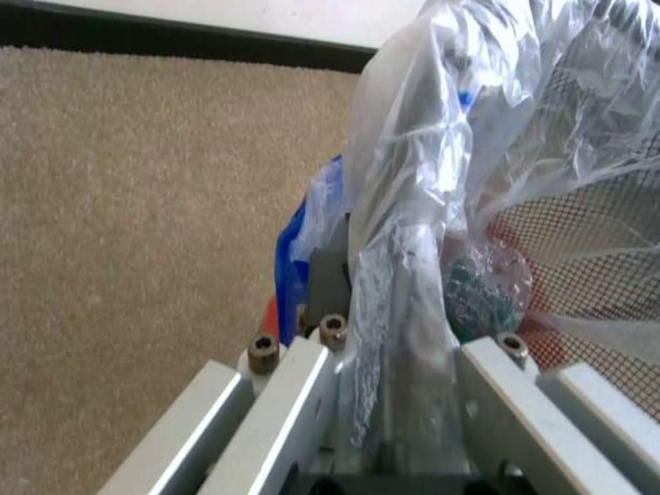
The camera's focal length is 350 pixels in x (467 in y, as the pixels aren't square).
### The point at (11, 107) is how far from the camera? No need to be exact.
The estimated depth of the point at (11, 107) from the camera is 17 in.

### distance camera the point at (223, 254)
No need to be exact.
The depth of the point at (223, 254) is 19 in.

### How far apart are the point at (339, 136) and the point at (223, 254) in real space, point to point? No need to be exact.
Straight-line distance, the point at (339, 136) to the point at (223, 254): 11 in.

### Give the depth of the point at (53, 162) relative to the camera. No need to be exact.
The depth of the point at (53, 162) is 17 in.

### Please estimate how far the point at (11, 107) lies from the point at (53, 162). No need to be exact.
A string stretched from the point at (11, 107) to the point at (53, 162) would measure 3 in.

